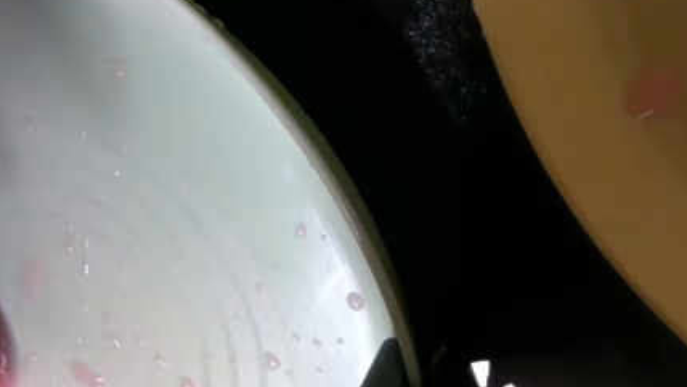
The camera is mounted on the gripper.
**From pixel (305,158), how far is pixel (646,265) (centimetres)?**
Approx. 5.6 cm.

**Work out whether pixel (305,158) or pixel (646,265) is the more distant one.**
Pixel (305,158).

**Which is further into the scene, pixel (264,105) or pixel (16,143)?**
Pixel (16,143).

**What's the camera depth reading for pixel (368,378) (centimetres)?**
Approx. 7.7 cm.

**depth from camera for pixel (360,304)
Measure in centimetres.**
Approx. 9.5 cm.

